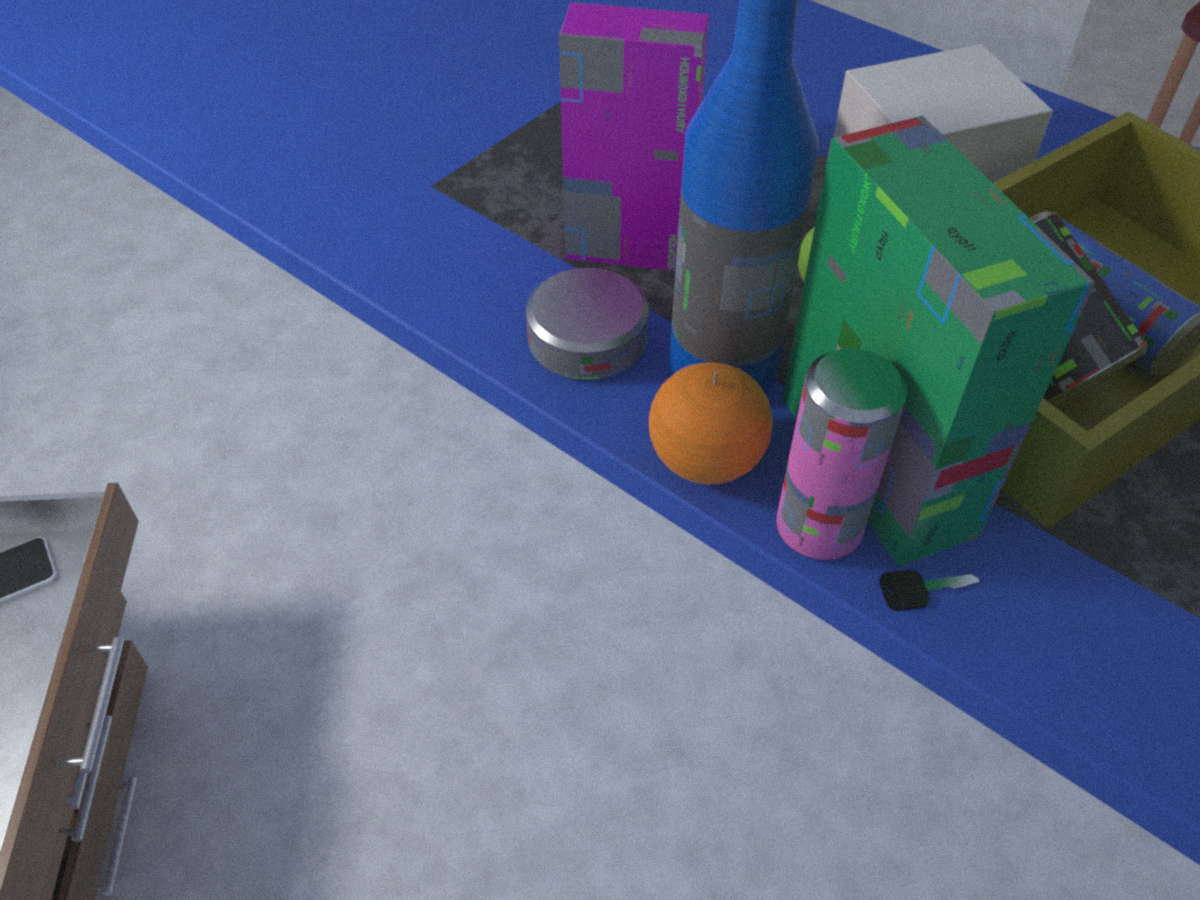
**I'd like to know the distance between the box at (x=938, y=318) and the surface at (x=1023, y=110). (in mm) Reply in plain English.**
They're about 390 mm apart.

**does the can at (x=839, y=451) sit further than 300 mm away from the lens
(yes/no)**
Yes.

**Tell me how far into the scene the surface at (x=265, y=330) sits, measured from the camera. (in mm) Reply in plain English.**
Around 2093 mm.

